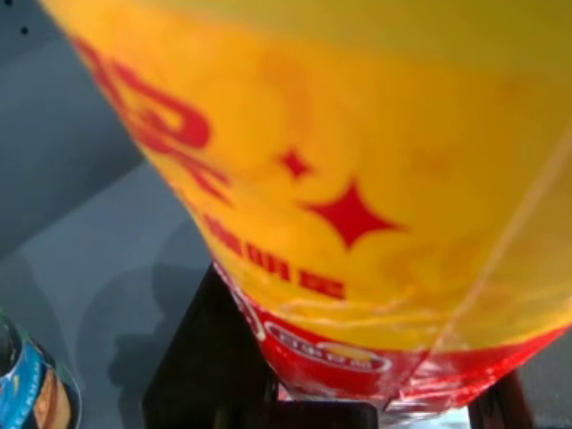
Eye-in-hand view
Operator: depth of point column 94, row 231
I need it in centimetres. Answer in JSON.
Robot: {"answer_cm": 28.9}
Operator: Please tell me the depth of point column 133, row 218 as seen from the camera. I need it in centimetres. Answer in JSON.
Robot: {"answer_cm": 29.5}
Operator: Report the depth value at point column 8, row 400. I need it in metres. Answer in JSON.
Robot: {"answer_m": 0.173}
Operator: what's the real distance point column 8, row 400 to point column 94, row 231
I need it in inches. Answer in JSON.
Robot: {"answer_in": 5.1}
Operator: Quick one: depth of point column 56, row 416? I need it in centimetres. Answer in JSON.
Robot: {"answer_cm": 20.7}
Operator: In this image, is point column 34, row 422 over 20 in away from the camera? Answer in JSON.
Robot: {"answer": false}
